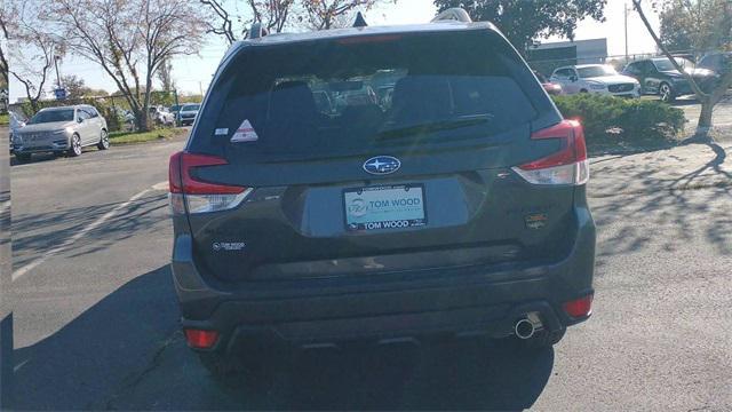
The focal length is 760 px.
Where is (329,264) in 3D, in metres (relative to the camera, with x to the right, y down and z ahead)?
(-0.17, 0.27, 3.55)

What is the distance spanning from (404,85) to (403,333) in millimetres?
1218

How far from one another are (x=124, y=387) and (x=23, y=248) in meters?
5.34

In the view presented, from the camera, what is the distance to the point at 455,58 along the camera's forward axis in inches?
150

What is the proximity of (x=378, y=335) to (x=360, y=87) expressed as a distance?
51.8 inches

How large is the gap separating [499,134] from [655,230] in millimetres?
4636

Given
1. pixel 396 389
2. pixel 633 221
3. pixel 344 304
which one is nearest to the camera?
pixel 344 304

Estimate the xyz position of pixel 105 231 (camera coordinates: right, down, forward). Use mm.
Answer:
(-3310, 327, 9695)

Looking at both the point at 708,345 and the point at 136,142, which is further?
the point at 136,142

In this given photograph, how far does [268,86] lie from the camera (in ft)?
12.3

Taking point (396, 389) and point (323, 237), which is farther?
point (396, 389)

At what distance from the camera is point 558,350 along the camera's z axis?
4.69 meters

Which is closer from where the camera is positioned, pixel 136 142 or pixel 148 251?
pixel 148 251

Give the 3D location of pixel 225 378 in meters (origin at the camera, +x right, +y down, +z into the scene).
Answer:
(-0.80, 0.98, 4.35)

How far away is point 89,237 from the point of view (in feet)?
30.7

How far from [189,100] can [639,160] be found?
60.4 metres

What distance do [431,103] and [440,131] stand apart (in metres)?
0.19

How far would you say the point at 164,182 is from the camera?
48.6ft

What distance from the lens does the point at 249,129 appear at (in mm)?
3611

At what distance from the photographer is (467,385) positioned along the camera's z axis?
4.25 m

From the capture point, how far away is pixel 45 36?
111 feet

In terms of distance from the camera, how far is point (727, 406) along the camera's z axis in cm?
380

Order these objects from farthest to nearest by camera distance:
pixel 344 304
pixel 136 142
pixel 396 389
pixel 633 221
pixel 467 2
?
pixel 467 2
pixel 136 142
pixel 633 221
pixel 396 389
pixel 344 304
